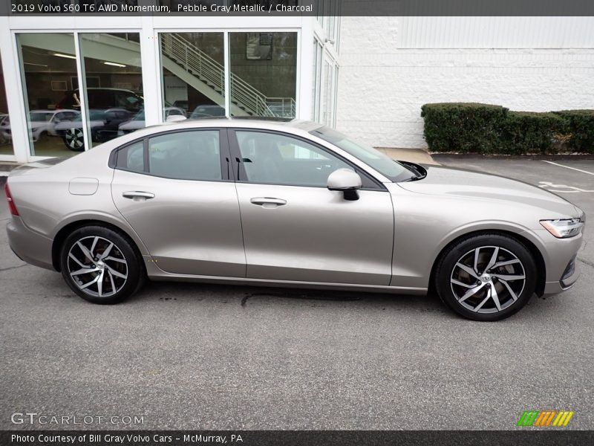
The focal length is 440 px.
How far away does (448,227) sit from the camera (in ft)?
10.8

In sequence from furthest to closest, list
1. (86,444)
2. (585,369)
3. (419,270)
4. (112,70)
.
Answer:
(112,70) → (419,270) → (585,369) → (86,444)

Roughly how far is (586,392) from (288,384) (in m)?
1.77

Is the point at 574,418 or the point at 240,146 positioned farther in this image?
the point at 240,146

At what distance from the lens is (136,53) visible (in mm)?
9703

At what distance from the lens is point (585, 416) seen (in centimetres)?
239

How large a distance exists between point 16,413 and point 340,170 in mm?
2537

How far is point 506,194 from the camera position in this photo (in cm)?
348

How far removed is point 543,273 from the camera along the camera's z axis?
3.32m

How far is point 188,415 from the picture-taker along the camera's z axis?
241 cm

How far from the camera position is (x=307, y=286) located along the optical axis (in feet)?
11.8

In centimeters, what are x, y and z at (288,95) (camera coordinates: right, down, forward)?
(-18, -272, 937)

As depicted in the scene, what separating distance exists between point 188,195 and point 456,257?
2.16m

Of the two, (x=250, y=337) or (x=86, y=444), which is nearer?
(x=86, y=444)

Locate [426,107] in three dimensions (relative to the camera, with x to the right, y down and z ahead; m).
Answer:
(4.22, -3.76, 14.27)

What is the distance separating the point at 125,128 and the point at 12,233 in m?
7.26

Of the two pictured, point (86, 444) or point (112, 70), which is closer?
point (86, 444)

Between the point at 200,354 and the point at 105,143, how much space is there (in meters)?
2.12

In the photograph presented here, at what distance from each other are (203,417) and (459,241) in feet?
7.19

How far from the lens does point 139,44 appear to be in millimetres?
9641

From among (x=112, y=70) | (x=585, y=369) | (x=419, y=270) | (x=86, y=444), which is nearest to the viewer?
(x=86, y=444)

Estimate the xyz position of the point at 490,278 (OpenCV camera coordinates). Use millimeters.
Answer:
(1481, 423, 3355)

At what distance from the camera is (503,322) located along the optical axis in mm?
3441
